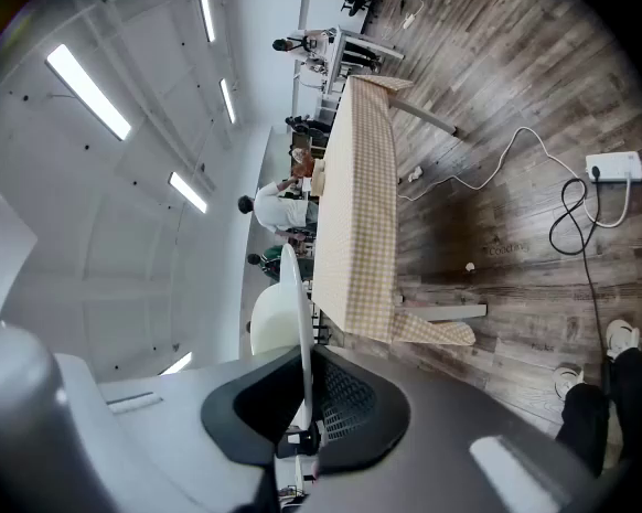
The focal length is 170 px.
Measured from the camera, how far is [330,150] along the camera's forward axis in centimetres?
105.1

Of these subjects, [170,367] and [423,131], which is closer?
[423,131]

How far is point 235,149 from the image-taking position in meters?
4.370

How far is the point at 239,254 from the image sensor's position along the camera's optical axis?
13.195ft

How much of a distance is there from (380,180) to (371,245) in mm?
237

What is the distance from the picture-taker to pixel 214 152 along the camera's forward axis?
12.259ft

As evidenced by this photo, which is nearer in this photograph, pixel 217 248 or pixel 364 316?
pixel 364 316

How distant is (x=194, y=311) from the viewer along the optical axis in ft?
11.475

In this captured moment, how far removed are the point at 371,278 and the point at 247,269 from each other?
185.44 inches

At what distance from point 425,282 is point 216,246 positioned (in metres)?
4.509

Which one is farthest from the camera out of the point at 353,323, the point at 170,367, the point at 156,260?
the point at 156,260

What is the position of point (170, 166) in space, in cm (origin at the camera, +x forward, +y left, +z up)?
(235.5, 295.1, 184.3)

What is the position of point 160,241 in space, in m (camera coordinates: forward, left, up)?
(2.555, 3.258, 0.348)

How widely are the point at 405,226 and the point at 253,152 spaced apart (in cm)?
512.9

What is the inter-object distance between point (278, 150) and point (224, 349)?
6.393 m

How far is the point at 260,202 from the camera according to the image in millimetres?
2038

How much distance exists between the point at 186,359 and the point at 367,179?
378.6 centimetres

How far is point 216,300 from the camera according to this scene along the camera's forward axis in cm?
369.5

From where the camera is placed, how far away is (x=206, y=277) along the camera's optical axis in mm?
3719

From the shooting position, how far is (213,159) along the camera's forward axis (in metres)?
3.771

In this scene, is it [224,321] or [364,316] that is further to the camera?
[224,321]

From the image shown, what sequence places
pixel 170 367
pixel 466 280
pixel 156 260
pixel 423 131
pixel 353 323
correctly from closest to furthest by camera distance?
pixel 353 323
pixel 466 280
pixel 423 131
pixel 170 367
pixel 156 260

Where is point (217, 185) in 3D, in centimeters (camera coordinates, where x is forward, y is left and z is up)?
(413.9, 296.0, 208.1)
